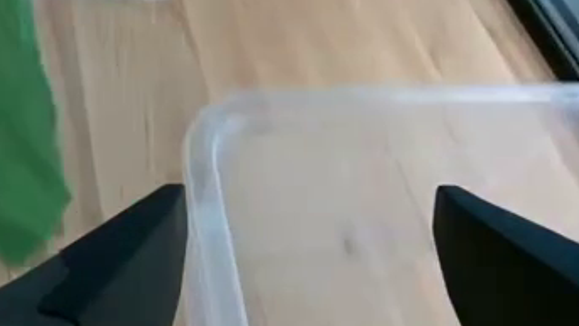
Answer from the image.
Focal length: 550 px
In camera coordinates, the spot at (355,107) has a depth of 244 millimetres.
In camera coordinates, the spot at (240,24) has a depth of 438 millimetres.
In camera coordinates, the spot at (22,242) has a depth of 286 millimetres.
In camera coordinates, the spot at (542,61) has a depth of 545 millimetres.
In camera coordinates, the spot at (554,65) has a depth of 546 millimetres.
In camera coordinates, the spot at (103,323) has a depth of 66 millimetres.
